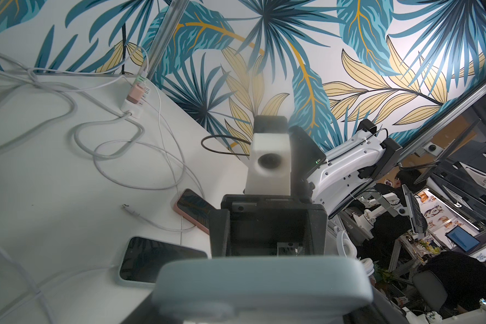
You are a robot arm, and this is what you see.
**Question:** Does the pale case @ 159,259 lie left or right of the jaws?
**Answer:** Left.

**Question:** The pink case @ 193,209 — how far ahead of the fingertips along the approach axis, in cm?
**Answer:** About 28.4 centimeters.

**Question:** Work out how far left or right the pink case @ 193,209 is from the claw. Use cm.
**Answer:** 16.5 centimeters to the left.

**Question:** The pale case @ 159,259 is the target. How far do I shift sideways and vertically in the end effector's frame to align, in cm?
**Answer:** 17.8 centimeters to the left; 19.4 centimeters down.

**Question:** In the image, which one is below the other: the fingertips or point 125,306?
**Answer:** Point 125,306.

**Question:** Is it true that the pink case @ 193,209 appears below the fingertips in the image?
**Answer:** No.

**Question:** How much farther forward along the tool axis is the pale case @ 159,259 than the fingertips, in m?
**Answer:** About 0.152 meters.

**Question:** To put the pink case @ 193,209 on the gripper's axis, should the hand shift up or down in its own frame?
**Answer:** Down.

